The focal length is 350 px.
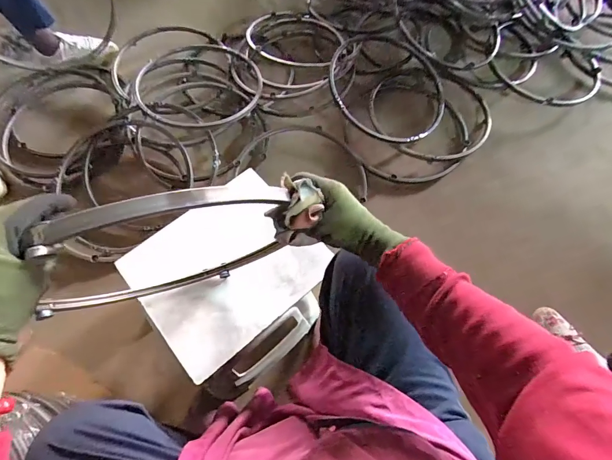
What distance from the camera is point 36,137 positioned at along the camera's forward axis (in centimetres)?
115.0

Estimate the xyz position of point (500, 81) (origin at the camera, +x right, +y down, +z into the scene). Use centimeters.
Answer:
(64.1, -48.8, 114.9)

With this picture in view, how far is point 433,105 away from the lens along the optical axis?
3.838 ft

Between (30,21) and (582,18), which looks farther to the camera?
(582,18)

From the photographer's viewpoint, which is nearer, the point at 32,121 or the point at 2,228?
the point at 2,228

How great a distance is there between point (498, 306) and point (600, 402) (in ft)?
0.32

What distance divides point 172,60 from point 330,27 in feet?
1.85

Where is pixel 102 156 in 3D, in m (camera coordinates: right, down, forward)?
(-0.607, -0.218, 1.036)

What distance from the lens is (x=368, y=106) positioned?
117.2 cm

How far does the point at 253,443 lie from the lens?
0.48 m

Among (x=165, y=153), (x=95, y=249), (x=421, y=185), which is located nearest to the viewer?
(x=95, y=249)

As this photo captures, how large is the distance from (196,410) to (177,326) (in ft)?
1.05

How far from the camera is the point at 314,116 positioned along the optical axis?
1.10 meters

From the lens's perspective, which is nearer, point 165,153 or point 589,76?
point 165,153

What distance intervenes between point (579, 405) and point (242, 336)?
0.48m

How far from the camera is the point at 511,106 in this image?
1.17 meters

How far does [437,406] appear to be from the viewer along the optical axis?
17.63 inches

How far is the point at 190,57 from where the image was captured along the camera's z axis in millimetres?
1242

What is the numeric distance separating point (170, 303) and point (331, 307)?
293 mm

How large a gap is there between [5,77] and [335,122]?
4.120ft

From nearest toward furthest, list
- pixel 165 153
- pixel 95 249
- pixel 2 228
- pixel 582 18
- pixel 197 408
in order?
pixel 2 228
pixel 197 408
pixel 95 249
pixel 165 153
pixel 582 18

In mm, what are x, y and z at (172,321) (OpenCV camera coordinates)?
(-234, 161, 612)

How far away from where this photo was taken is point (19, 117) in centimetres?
113.1
